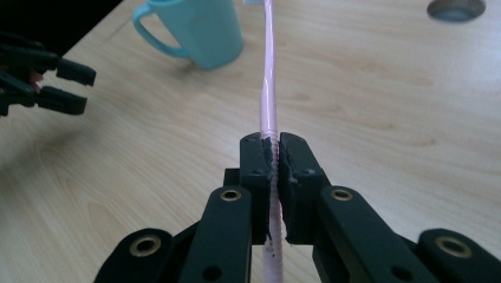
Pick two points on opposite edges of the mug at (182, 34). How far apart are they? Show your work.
True span ≈ 11.7 cm
Opposite edges: (141, 34), (240, 34)
Span in pixels = 240 - 141 = 99 px
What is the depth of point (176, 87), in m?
0.337
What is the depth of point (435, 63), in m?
0.243
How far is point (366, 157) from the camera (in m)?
0.218
